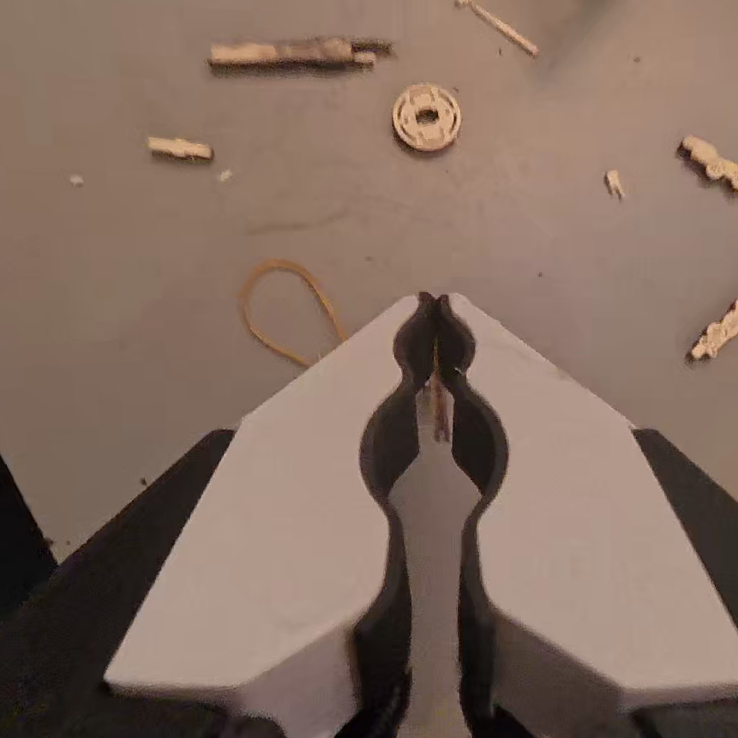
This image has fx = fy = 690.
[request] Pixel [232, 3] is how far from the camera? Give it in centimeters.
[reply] approximately 22.4 centimeters
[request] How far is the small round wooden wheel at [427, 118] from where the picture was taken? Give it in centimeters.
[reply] approximately 21.5 centimeters
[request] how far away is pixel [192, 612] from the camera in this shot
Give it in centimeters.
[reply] approximately 7.2 centimeters
